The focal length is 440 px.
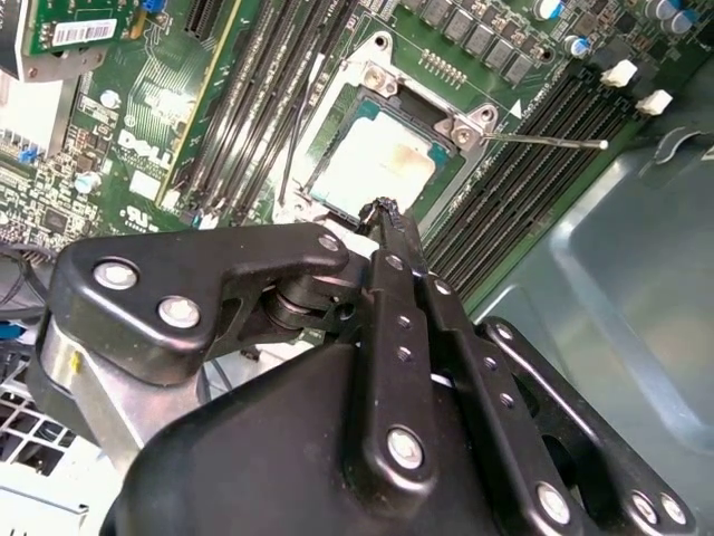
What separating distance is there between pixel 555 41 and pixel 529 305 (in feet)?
0.385

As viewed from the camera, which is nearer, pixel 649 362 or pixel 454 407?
pixel 454 407

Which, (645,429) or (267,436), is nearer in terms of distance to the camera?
(267,436)

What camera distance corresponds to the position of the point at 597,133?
0.645ft

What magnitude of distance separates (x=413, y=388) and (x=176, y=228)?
0.193m

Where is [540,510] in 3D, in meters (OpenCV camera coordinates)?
(0.027, 0.036, 0.064)

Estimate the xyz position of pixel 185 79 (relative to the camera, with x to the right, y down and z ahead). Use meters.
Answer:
(-0.076, -0.082, 0.195)

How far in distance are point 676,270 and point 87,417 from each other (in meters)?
0.182

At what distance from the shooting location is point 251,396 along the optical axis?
0.228 feet

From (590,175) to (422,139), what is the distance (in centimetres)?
8.5

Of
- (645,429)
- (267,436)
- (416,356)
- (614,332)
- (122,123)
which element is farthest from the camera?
(122,123)

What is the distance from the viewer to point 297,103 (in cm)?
19.7

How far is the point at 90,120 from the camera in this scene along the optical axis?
206mm

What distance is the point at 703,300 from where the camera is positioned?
0.466 ft

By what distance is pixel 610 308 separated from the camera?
0.567 feet

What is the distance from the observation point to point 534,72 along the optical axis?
0.188 metres

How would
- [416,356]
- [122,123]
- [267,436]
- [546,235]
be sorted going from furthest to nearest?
[546,235] → [122,123] → [416,356] → [267,436]

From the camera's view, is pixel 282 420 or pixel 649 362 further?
pixel 649 362

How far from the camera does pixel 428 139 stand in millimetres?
198

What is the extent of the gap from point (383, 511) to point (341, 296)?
61mm

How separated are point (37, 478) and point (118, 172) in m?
0.162

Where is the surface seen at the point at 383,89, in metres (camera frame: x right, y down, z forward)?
(0.012, -0.076, 0.191)

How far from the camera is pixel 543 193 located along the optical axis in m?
0.214
